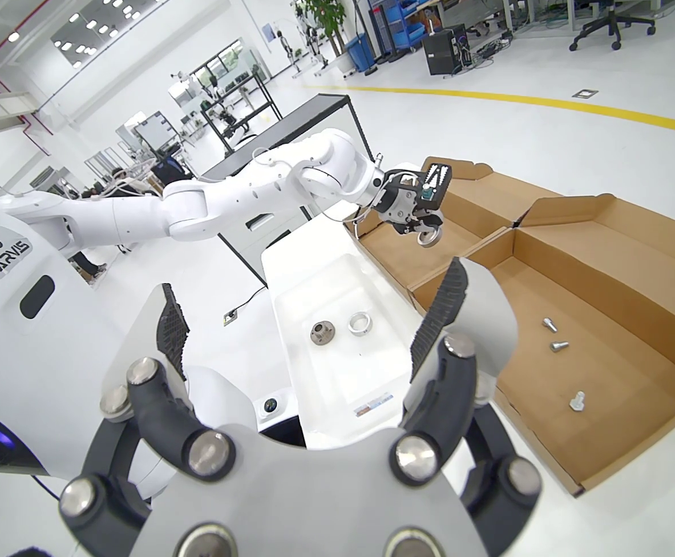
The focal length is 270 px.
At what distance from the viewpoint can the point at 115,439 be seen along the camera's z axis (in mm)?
69

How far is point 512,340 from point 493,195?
69.1 centimetres

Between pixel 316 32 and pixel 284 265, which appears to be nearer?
pixel 284 265

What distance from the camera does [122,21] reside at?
3.687 metres

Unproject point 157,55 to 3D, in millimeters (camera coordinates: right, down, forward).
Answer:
(-2985, -3698, 3998)

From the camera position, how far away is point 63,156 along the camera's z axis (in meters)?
4.370

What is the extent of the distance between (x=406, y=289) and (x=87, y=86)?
6.469 meters

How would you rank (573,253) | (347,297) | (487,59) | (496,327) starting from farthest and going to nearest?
(487,59)
(347,297)
(573,253)
(496,327)

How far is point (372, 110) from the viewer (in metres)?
3.601

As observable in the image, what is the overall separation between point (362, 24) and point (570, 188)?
13.356ft

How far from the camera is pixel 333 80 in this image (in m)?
4.513

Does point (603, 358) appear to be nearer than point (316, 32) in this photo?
Yes

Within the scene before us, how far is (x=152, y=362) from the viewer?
78mm

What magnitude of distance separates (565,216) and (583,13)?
4.176m

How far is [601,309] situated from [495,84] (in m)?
3.156

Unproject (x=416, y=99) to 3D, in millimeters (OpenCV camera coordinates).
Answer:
(941, -2177, 3263)

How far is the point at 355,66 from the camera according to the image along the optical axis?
457.8cm

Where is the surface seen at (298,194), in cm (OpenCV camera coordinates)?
(-7.5, -14.6, 47.3)

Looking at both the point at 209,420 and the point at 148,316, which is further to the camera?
the point at 209,420

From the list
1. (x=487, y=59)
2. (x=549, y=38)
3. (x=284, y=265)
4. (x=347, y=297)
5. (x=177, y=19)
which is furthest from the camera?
(x=177, y=19)

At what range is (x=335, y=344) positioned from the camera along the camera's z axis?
1.869 ft

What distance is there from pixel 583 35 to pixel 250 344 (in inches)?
160.87

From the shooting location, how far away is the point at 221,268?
2.703 m
